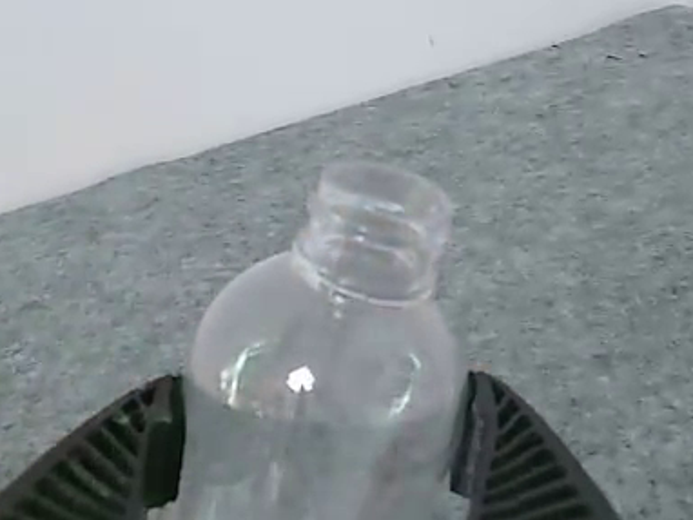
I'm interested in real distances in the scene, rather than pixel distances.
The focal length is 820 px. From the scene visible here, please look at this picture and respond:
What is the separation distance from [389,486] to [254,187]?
346mm

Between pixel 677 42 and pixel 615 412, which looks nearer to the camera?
pixel 615 412

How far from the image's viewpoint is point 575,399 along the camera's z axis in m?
0.331

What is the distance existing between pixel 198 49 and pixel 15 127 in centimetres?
11.3

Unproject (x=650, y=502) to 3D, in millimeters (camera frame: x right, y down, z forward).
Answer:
(105, 84, 293)

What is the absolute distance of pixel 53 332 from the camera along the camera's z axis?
0.384m

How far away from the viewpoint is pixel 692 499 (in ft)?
0.962

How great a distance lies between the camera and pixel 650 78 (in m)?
0.519

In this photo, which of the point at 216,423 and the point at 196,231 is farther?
the point at 196,231

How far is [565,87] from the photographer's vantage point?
1.709 feet

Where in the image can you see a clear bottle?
(325, 341)

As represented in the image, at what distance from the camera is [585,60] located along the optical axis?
0.544m

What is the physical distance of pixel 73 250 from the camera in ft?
1.419

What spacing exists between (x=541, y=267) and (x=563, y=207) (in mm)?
49

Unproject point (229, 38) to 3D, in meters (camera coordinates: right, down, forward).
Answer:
(-0.069, -0.130, 0.473)

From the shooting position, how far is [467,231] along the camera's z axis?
1.371 feet

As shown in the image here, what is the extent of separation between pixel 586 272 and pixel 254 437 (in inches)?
11.39

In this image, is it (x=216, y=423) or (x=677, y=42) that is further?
(x=677, y=42)
